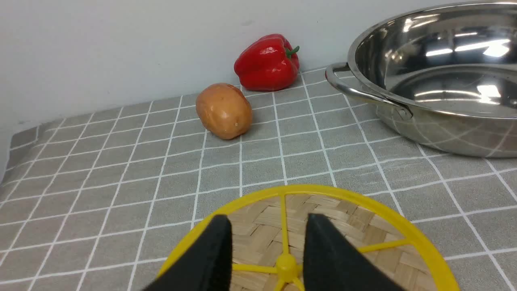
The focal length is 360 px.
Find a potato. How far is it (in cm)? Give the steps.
Pixel: (223, 107)
Edges: (202, 122), (245, 99)
Span in pixels = √((245 − 202)² + (122 − 99)²) = 49 px
Actual span ≈ 5.5 cm
Distance from the camera = focal length × actual span / span in pixels = 360 × 5.5 / 49 = 40.4 cm
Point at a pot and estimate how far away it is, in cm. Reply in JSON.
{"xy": [431, 65], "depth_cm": 45.7}
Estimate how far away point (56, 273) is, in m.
0.303
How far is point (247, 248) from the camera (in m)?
0.279
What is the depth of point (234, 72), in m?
0.522
